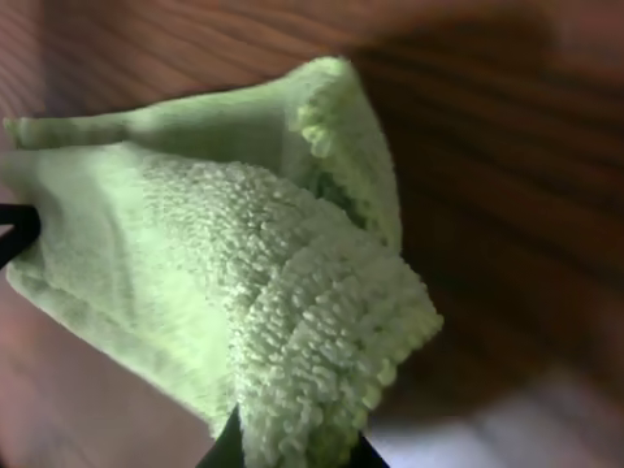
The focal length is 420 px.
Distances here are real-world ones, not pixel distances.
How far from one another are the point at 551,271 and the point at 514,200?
16mm

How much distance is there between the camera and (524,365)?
0.316ft

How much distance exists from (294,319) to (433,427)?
2.18 inches

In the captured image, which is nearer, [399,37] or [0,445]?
[399,37]

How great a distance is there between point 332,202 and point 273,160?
0.103 feet

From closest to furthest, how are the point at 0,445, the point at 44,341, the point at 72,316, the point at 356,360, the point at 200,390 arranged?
the point at 356,360
the point at 200,390
the point at 72,316
the point at 44,341
the point at 0,445

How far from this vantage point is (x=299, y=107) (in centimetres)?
11.6

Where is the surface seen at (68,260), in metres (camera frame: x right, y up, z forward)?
(-0.134, -0.015, 0.222)

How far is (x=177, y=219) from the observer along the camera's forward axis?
0.137 metres

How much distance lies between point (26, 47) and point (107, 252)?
0.494 feet

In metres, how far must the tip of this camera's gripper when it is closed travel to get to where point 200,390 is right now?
0.084

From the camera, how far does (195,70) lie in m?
0.150

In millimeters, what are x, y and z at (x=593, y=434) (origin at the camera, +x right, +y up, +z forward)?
(58, -41, 90)

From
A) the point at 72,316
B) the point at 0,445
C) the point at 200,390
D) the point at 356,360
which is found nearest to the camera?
the point at 356,360

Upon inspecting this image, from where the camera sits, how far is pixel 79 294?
22.1 centimetres

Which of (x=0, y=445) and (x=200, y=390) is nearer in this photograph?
(x=200, y=390)

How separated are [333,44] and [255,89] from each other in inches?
1.17

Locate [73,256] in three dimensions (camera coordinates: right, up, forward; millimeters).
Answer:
(-128, -12, 217)

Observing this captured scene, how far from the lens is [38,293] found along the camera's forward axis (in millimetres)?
250

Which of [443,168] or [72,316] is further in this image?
[72,316]

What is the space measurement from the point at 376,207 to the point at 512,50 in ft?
0.143

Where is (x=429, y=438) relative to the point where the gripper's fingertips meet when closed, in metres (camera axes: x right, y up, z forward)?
(0.037, -0.019, 0.018)

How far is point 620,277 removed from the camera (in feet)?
0.275

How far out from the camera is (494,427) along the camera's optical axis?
4.00 inches

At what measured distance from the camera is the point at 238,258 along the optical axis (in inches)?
3.91

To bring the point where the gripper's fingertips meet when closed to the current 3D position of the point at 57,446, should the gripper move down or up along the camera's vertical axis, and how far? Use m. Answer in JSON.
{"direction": "down", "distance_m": 0.127}

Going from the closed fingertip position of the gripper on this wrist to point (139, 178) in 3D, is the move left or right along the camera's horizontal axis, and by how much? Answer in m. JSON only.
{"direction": "left", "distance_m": 0.059}
